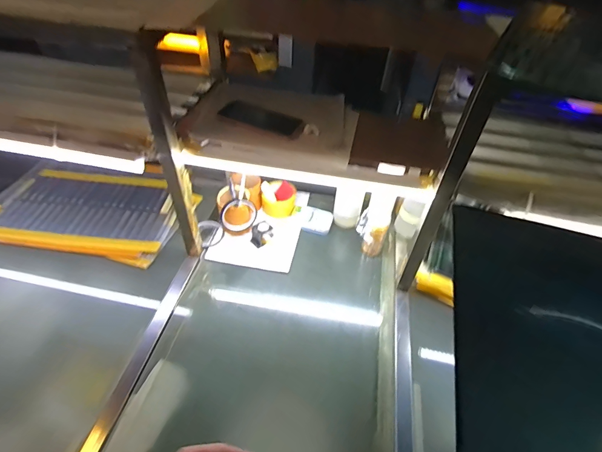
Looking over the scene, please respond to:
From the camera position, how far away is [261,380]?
0.664m

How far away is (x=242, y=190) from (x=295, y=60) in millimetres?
998

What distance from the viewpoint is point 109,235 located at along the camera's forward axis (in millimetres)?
913

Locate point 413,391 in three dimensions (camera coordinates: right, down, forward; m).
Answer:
(0.215, 0.316, 0.651)

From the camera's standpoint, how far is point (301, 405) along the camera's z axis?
0.647 meters

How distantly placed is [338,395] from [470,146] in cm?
50.5

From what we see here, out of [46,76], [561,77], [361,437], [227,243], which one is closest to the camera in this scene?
[361,437]

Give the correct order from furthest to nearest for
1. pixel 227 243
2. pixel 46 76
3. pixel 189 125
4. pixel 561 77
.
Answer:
pixel 561 77
pixel 46 76
pixel 227 243
pixel 189 125

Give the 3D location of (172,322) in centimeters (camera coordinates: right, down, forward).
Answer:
(-27.4, 20.7, 72.8)

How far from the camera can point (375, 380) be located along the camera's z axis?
2.191 feet

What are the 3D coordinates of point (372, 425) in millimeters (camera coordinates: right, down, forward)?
(130, 361, 618)

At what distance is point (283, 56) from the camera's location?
162.1cm

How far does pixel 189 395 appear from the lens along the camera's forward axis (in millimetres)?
632

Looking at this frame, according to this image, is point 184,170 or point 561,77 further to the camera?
point 561,77

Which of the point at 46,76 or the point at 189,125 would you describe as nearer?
the point at 189,125

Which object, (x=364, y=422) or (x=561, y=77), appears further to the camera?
(x=561, y=77)

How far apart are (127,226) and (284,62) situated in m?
1.139

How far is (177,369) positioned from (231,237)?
1.152 feet

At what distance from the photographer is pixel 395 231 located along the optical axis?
0.981 metres

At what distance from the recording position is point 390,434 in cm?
60.2

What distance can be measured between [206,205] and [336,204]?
0.411m

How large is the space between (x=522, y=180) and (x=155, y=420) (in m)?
0.764

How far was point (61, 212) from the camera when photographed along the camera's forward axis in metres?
0.973
